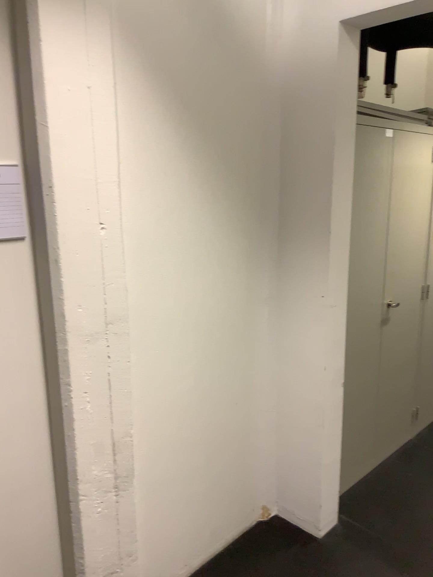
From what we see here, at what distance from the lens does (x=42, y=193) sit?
1367 millimetres

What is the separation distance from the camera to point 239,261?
202cm

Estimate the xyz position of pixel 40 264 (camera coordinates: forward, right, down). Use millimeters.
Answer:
(1431, -522, -55)

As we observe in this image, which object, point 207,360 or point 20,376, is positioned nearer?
point 20,376

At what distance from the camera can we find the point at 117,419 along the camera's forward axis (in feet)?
5.40

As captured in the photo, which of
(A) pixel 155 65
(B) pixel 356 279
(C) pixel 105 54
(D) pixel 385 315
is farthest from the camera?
(D) pixel 385 315

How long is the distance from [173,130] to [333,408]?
1.36 metres

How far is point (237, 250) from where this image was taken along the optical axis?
2.00 m

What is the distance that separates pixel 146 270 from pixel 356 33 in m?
1.23

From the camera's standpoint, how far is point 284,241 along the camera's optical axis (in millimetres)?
2078

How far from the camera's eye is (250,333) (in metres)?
2.14

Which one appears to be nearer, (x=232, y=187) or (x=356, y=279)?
(x=232, y=187)

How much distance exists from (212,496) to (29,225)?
1.41 m

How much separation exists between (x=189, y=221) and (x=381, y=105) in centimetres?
128

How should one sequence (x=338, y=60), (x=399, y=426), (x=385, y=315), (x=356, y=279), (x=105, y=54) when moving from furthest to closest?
(x=399, y=426), (x=385, y=315), (x=356, y=279), (x=338, y=60), (x=105, y=54)

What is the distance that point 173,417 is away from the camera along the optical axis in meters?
1.87

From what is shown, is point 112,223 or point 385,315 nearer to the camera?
point 112,223

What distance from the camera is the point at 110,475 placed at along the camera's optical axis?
5.46 ft

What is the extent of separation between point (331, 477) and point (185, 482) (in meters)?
0.71

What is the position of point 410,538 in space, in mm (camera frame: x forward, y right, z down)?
(2184, 887, 1169)

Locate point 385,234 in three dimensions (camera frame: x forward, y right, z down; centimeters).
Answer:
(250, 89, -25)

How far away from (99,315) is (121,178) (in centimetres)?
45

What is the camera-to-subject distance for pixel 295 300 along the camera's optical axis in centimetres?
210
